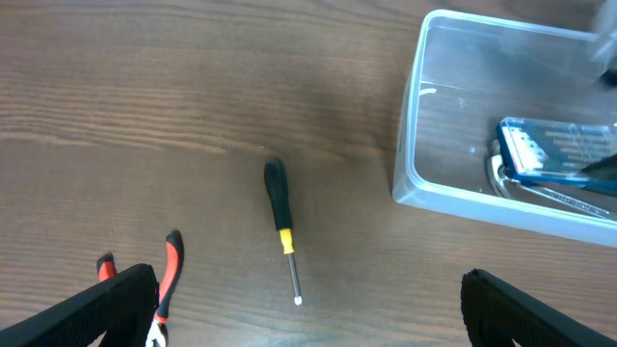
Pick the nearer of the surface at (321, 61) and the surface at (534, 266). Answer: the surface at (534, 266)
Distance of the surface at (507, 294) from the lens? Answer: approximately 75mm
Less than 530mm between the lens and the surface at (166, 303)? Return a boolean. Answer: true
Would you say the surface at (225, 69) sits under 190mm away from the camera? Return a boolean. Answer: false
quick check: the surface at (407, 166) or the surface at (477, 24) closer to cam? Answer: the surface at (407, 166)
